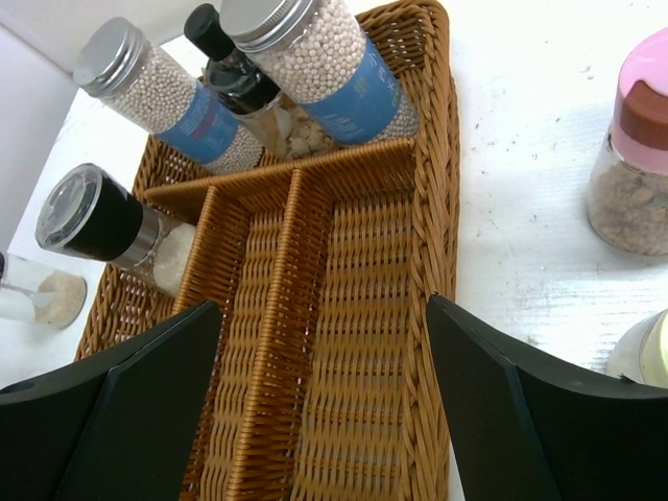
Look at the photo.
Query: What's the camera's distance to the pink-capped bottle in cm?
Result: Estimated at 17.2 centimetres.
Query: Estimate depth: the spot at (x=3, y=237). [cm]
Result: Depth: 65.8 centimetres.
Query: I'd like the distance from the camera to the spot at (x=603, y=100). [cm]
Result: 26.2 centimetres, roughly.
